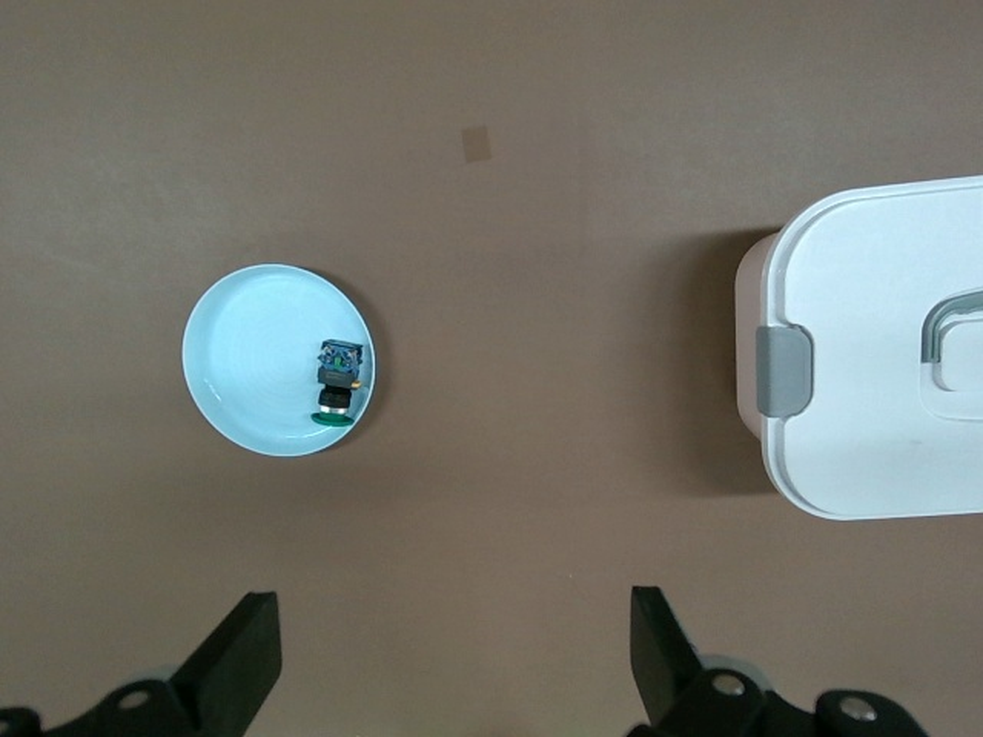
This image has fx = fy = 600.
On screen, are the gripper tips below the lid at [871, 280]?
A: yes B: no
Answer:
A: yes
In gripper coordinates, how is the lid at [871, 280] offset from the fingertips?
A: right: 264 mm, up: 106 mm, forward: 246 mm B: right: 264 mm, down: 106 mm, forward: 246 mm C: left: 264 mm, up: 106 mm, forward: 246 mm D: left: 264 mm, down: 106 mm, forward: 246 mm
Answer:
A: right: 264 mm, up: 106 mm, forward: 246 mm
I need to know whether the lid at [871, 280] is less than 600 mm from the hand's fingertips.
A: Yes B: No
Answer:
A: Yes
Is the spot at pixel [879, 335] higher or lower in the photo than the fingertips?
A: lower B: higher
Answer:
B: higher
